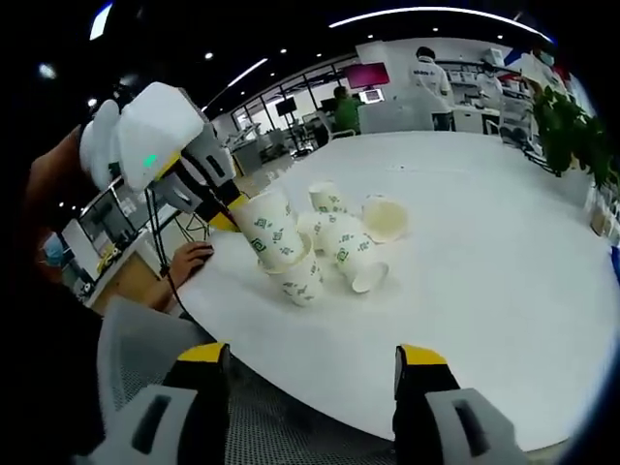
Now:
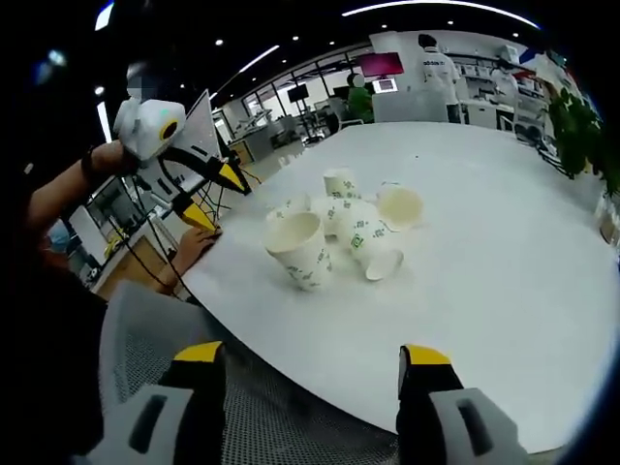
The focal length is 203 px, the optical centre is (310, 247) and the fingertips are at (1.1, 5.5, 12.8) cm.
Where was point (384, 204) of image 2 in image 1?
[368, 217]
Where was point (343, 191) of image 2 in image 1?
[329, 205]
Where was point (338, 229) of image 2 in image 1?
[325, 243]
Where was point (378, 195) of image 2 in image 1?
[363, 208]
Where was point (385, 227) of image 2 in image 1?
[369, 239]
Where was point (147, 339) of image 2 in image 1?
[143, 354]
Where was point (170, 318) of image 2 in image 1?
[165, 333]
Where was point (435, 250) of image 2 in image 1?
[421, 259]
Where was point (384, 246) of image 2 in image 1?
[369, 259]
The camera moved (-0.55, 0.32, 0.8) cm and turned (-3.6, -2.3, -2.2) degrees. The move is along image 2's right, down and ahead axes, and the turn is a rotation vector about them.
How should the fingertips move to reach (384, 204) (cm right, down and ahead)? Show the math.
Same point in image 1: (368, 217)
Lens distortion: small
With the camera's turn undone = (368, 217) rotated by (3.6, 2.3, 2.2) degrees = (379, 206)
Shift in x = 379 - 384 = -5 px, too small to triangulate
Estimated depth ≈ 29.5 cm
Right of the camera ≈ 11.3 cm
Down from the camera ≈ -6.6 cm
From the fingertips = (right, down, depth) - fingertips = (11.3, -6.6, 29.5) - (1.1, 5.5, 12.8) = (10.2, -12.1, 16.7) cm
Would the fingertips close on that exact spot? no
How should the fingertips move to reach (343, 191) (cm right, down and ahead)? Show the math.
Same point in image 1: (329, 205)
Lens distortion: small
With the camera's turn undone = (329, 205) rotated by (3.6, 2.3, 2.2) degrees = (339, 192)
Shift in x = 339 - 343 = -4 px, too small to triangulate
Estimated depth ≈ 34.3 cm
Right of the camera ≈ 5.7 cm
Down from the camera ≈ -9.8 cm
From the fingertips = (right, down, depth) - fingertips = (5.7, -9.8, 34.3) - (1.1, 5.5, 12.8) = (4.6, -15.3, 21.5) cm
Would the fingertips close on that exact spot? no
